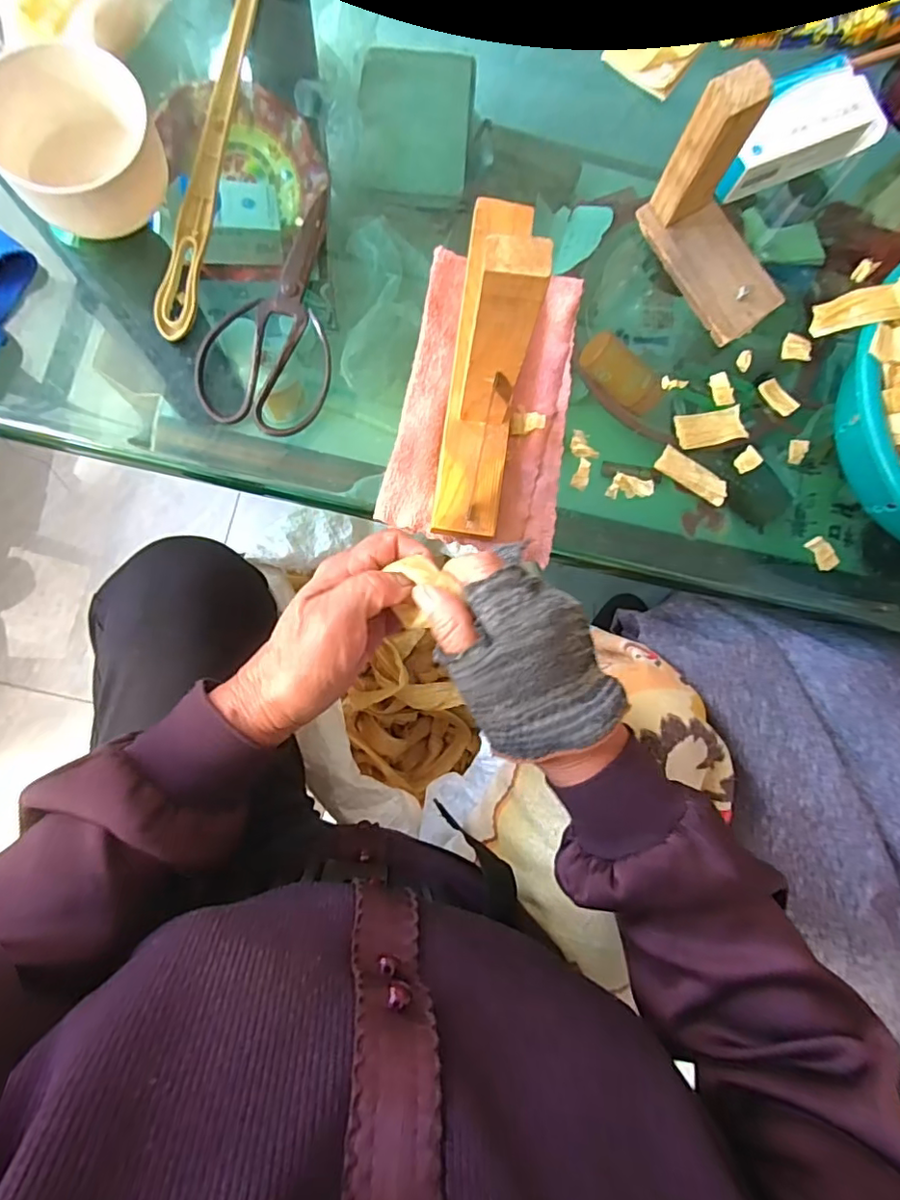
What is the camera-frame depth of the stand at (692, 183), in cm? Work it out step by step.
Edge pixels: (708, 83), (721, 347)
True size parallel to the image plane ≈ 19.4 cm
Size in the image = sqrt((721 - 708)^2 + (347 - 83)^2) = 264 px
Focal length ≈ 550 px
Distance = focal length * true size / size in the image = 550 * 19.4 / 264 = 40.4 cm
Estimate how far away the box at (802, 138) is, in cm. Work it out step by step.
Edge pixels: (715, 191), (888, 124)
True size parallel to the image plane ≈ 15.4 cm
Size in the image = sqrt((888 - 715)^2 + (191 - 124)^2) = 186 px
Distance = focal length * true size / size in the image = 550 * 15.4 / 186 = 45.5 cm
